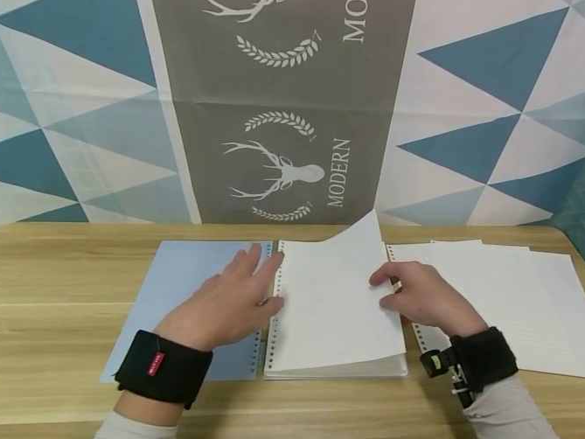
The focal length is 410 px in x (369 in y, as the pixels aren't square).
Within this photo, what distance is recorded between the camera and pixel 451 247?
0.678 meters

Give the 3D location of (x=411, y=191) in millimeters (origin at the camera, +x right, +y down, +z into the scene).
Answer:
(202, -53, 670)

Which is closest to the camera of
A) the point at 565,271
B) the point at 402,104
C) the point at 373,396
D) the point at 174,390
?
the point at 174,390

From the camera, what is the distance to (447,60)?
0.496 meters

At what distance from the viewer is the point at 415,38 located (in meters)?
0.482

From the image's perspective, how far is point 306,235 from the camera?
70.8 centimetres

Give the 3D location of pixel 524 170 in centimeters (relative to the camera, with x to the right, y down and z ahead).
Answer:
(37.9, -9.0, 62.2)

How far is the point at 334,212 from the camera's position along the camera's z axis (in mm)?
716

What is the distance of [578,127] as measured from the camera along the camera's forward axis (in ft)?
1.843

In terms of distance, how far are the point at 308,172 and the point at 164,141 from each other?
0.216 meters

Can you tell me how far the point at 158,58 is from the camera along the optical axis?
527 millimetres

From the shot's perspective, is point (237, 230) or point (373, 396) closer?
point (373, 396)

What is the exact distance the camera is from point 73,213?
0.740 m

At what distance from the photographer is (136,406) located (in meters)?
0.360

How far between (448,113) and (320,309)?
0.353 m

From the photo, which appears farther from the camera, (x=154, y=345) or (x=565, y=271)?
(x=565, y=271)

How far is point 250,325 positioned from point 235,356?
0.134 m

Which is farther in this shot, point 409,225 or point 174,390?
point 409,225

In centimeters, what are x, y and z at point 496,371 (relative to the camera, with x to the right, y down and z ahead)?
(19.5, 16.2, 37.0)

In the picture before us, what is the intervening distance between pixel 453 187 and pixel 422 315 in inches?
12.63

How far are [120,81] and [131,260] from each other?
29.9 cm

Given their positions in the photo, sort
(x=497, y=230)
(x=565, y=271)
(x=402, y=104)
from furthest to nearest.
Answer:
(x=497, y=230), (x=565, y=271), (x=402, y=104)

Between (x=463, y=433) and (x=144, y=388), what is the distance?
346 mm
